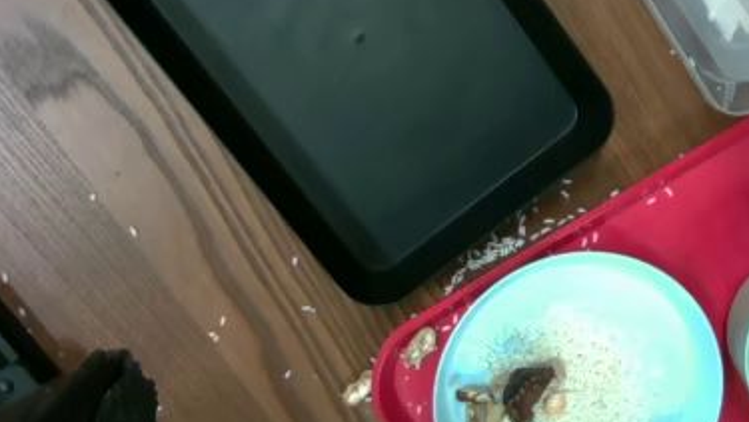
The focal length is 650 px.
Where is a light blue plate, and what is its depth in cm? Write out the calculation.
Location: (610, 285)
Edge pixels: (436, 383), (722, 383)
Span in pixels = 722 - 436 = 286 px
Real span ≈ 18.6 cm
Distance = focal length * real span / span in pixels = 650 * 18.6 / 286 = 42.3 cm
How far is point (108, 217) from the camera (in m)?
0.394
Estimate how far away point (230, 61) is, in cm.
39.1
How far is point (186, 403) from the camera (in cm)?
40.8
